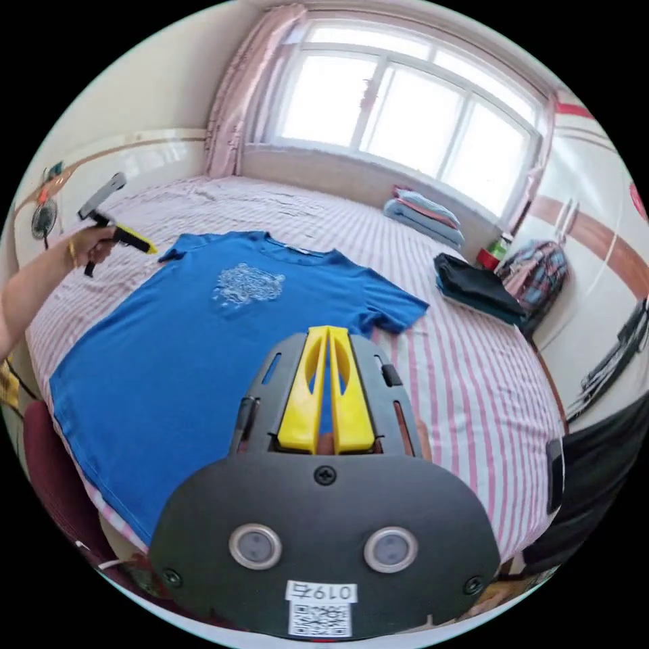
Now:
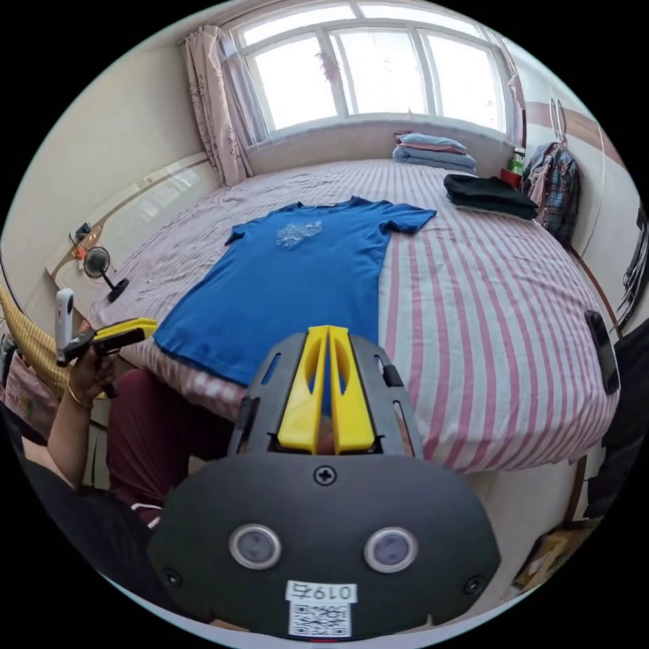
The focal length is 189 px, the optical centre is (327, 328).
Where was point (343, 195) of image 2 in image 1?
[322, 240]
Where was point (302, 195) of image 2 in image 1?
[276, 221]
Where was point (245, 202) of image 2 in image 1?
[213, 203]
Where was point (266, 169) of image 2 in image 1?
[254, 173]
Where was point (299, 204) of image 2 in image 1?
[267, 235]
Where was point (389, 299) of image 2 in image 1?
hidden
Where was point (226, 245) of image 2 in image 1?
[159, 263]
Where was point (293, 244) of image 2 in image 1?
[234, 307]
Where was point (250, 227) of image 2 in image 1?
[197, 246]
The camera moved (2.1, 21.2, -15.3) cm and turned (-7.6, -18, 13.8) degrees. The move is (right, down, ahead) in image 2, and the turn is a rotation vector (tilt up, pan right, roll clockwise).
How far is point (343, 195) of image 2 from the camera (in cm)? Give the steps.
In image 1: (322, 240)
Lens distortion: too large to triangulate
Estimated depth: about 85.5 cm
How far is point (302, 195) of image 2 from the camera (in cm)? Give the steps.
In image 1: (276, 221)
Lens distortion: too large to triangulate
Estimated depth: about 99.1 cm
